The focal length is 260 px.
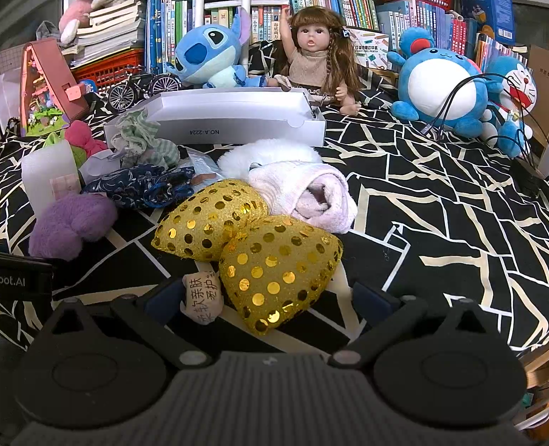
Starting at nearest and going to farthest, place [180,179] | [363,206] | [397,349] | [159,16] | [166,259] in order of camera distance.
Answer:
1. [397,349]
2. [166,259]
3. [180,179]
4. [363,206]
5. [159,16]

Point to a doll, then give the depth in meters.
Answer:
[313,60], 0.452 meters

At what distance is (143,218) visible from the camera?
0.646ft

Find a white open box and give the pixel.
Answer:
(239, 116)

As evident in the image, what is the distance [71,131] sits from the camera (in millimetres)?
197

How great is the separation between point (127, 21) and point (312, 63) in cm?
44.8

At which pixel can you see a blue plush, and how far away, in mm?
[210,53], 415 mm

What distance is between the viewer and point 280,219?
153 mm

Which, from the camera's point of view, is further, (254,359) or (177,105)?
(177,105)

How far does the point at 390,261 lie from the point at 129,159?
0.24 metres

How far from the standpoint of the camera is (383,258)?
0.17m

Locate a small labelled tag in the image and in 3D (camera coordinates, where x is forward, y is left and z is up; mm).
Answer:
(203, 297), at (133, 38, -40)

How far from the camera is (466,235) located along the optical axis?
0.631 feet

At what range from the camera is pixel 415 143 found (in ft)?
1.17

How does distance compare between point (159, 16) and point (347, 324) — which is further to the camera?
point (159, 16)

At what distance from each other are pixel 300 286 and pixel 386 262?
0.08m

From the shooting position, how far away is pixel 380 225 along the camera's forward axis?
200 mm

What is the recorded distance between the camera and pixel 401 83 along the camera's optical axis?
0.45 meters

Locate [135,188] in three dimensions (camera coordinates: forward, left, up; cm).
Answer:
(17.8, 10.4, 2.6)

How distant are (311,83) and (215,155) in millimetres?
317

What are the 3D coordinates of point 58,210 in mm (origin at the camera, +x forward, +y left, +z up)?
(150, 163, 8)

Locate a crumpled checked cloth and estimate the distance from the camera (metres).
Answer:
[143,141], 0.213 metres

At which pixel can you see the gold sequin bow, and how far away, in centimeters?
(274,265), 12.9 centimeters
